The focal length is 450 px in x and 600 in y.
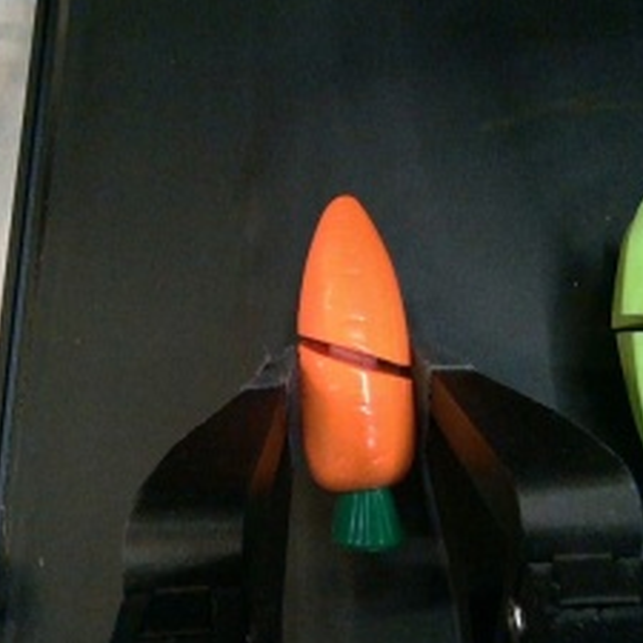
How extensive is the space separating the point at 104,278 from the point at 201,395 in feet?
0.204

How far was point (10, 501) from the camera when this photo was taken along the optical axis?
18.0 centimetres

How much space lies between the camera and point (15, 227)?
203mm

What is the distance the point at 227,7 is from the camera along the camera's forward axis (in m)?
0.213

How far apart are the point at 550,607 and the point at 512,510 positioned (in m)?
0.012

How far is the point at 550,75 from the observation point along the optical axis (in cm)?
17.2

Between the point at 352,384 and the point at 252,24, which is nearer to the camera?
the point at 352,384

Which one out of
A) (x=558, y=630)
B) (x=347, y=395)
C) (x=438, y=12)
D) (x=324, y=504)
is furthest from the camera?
(x=438, y=12)

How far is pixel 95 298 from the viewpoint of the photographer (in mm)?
193

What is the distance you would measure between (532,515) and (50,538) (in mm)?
175

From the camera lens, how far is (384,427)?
4.85 inches

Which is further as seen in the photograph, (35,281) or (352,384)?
(35,281)

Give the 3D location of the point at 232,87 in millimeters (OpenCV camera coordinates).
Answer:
(-40, -80, 203)

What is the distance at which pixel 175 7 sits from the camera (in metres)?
0.220

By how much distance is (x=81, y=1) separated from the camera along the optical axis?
0.764 ft

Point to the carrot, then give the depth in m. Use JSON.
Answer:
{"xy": [352, 347], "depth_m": 0.126}

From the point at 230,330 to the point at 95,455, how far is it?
0.210 ft

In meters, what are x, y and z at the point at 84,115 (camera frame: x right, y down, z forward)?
(-0.114, -0.074, 0.216)
